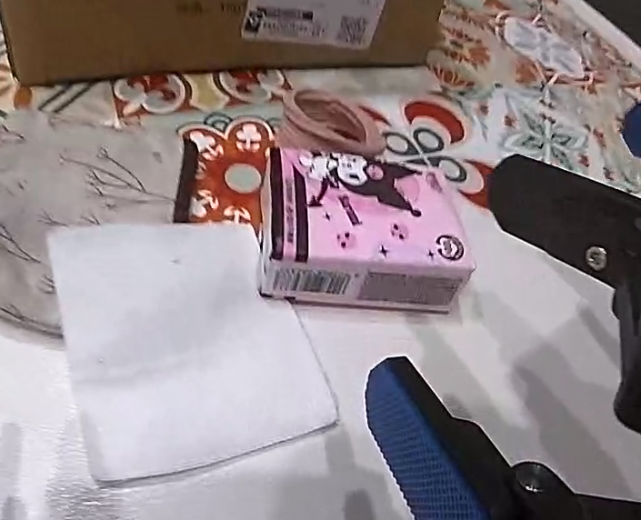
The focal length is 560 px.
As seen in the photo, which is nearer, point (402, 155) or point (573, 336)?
point (573, 336)

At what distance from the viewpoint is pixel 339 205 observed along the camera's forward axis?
189mm

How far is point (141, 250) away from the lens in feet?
0.555

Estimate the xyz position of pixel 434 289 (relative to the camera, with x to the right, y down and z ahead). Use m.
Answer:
(0.040, 0.010, 0.192)

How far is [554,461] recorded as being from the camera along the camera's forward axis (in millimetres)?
178

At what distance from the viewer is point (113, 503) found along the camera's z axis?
0.455ft

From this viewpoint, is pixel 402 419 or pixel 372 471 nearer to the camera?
pixel 402 419

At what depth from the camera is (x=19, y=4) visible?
201 mm

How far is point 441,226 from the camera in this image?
0.636 feet

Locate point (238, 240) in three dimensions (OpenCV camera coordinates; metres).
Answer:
(-0.029, -0.007, 0.194)

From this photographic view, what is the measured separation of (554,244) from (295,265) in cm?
8.7

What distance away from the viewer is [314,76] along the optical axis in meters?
0.287

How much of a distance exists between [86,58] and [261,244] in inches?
5.11

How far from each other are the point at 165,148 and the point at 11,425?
0.123 metres

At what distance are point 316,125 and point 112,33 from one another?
0.349 ft

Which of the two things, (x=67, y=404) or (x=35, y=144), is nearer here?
(x=67, y=404)

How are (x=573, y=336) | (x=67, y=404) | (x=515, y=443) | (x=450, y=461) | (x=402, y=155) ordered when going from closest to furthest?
1. (x=450, y=461)
2. (x=67, y=404)
3. (x=515, y=443)
4. (x=573, y=336)
5. (x=402, y=155)

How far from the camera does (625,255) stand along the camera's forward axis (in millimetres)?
92

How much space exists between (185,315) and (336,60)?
0.589ft

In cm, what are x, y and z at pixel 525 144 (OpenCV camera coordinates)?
(11.6, -5.9, 29.0)

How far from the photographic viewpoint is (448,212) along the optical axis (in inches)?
7.86

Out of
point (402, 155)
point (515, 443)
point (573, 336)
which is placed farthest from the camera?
point (402, 155)

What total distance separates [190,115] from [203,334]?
119mm
